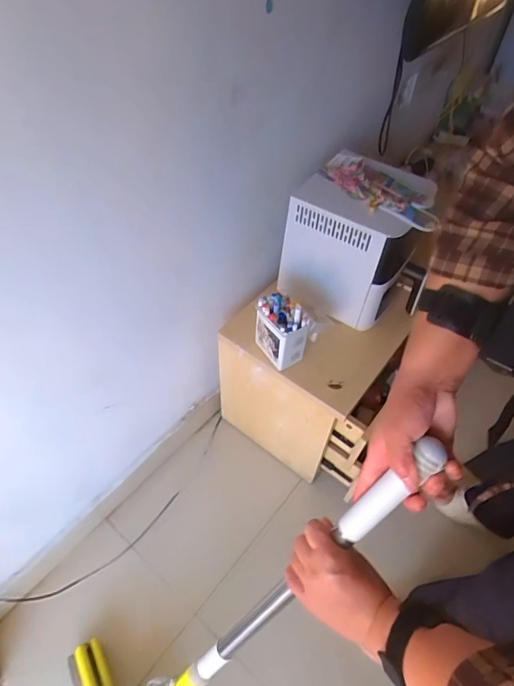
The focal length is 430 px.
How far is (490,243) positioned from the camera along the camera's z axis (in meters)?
0.360

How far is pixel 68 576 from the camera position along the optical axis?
102.8 centimetres

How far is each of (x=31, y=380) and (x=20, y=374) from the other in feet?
0.081

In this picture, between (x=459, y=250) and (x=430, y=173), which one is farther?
(x=430, y=173)

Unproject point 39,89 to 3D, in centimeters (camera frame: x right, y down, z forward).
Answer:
(-15.9, -18.6, 31.7)

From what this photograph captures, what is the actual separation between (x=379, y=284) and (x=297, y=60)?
0.470 m

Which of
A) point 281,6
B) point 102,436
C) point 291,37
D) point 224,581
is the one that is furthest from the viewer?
point 224,581

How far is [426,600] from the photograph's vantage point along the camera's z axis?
866mm

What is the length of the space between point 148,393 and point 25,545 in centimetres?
41.5

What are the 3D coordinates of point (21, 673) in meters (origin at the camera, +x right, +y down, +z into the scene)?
(-0.513, 0.718, 0.943)

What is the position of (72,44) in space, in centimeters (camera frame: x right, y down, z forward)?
(-11.1, -17.9, 26.0)

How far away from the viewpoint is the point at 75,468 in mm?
955

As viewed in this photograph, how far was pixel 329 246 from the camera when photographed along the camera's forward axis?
2.973 feet

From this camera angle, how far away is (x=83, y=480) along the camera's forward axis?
1.002 meters

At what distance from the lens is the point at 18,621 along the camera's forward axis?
1.013 metres

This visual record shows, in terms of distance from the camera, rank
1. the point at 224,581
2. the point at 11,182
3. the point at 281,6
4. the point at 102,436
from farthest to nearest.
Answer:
the point at 224,581
the point at 102,436
the point at 281,6
the point at 11,182

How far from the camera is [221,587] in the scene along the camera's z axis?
1.061 metres

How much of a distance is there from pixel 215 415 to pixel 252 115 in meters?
0.808

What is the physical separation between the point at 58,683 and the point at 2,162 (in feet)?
3.550

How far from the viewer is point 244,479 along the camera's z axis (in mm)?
1177

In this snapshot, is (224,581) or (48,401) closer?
(48,401)

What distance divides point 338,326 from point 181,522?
24.87 inches
